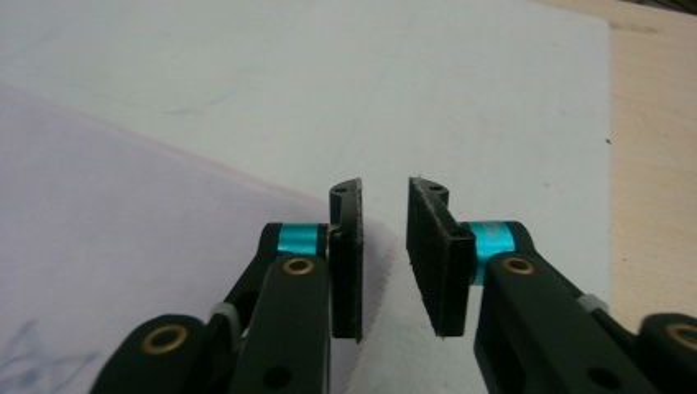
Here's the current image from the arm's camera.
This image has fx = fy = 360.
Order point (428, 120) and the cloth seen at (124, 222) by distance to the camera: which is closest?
The cloth seen at (124, 222).

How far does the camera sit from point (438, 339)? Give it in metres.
0.127 m.

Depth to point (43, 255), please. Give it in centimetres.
13.8 cm.

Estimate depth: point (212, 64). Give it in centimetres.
20.4 cm.

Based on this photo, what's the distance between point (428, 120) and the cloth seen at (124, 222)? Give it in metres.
0.150 m.

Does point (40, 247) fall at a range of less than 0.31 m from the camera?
Yes.

